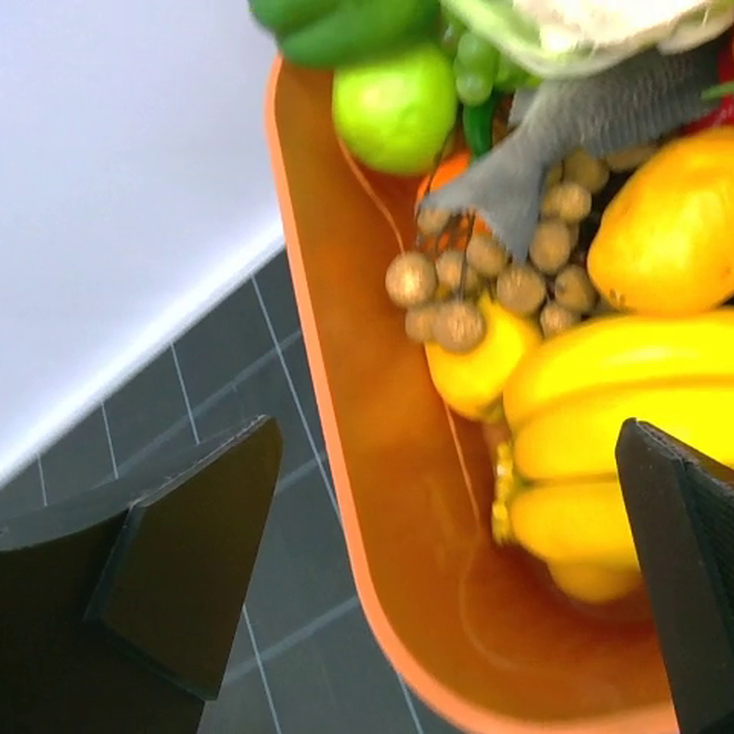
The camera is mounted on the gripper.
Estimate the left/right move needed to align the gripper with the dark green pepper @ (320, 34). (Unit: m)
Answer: 0.062 m to the left
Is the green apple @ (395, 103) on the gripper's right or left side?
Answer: left
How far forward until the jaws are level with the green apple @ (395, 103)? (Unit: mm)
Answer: 220 mm
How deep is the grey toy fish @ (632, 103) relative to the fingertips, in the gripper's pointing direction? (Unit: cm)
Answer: 16.6 cm
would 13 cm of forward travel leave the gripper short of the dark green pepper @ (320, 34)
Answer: yes
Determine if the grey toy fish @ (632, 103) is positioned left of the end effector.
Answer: no
